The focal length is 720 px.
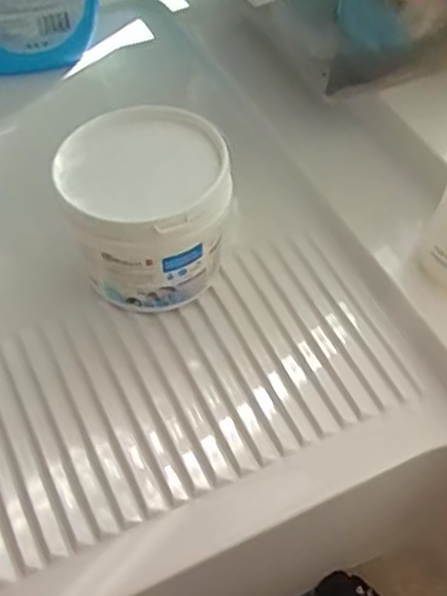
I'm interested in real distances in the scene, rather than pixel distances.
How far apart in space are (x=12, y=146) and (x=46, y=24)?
14.3cm

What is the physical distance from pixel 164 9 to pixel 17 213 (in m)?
0.337

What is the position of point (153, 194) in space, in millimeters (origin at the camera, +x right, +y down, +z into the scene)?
(-51, -75, 537)

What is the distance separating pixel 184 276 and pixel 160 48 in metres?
0.392

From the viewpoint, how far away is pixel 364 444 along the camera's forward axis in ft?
1.629

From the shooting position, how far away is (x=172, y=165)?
1.757ft

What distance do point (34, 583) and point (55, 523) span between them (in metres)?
0.038

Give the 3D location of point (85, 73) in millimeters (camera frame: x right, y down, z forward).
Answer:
(-143, -232, 770)

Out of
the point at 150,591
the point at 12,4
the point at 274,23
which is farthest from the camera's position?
the point at 274,23

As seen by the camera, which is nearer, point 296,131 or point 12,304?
point 12,304

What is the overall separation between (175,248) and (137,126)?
100 mm

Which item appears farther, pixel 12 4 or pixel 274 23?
pixel 274 23

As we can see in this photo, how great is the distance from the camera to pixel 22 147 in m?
0.691

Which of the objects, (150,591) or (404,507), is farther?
(404,507)

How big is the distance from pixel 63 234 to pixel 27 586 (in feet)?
0.947

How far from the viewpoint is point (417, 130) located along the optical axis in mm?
685

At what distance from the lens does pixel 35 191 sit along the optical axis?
0.646 meters

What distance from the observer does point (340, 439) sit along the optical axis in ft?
1.633

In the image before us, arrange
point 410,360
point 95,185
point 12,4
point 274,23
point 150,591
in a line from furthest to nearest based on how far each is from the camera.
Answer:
point 274,23 > point 12,4 > point 410,360 > point 95,185 > point 150,591

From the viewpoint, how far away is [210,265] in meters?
0.547

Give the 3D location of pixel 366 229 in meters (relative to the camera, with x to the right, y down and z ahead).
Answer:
(0.149, -0.070, 0.753)

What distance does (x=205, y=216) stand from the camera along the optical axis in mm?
486

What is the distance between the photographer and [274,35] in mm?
851
